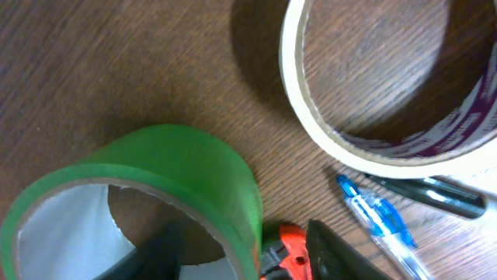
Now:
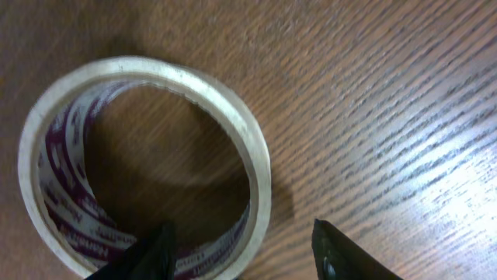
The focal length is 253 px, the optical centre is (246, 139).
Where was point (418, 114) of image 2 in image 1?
out of view
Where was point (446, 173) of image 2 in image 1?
out of view
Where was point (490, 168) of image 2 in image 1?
out of view
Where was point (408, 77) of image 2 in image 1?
out of view
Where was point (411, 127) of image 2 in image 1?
out of view
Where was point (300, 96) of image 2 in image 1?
out of view
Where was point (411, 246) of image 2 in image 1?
out of view
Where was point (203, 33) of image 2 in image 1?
out of view
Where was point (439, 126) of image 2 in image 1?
out of view
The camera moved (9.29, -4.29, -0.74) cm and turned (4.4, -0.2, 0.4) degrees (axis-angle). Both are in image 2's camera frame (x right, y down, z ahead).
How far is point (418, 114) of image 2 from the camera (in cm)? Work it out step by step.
In image 1: out of view, so can't triangulate
Depth by eye ≈ 9.8 cm
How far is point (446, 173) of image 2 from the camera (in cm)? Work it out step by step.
In image 1: out of view, so can't triangulate
Depth by eye ≈ 10.1 cm
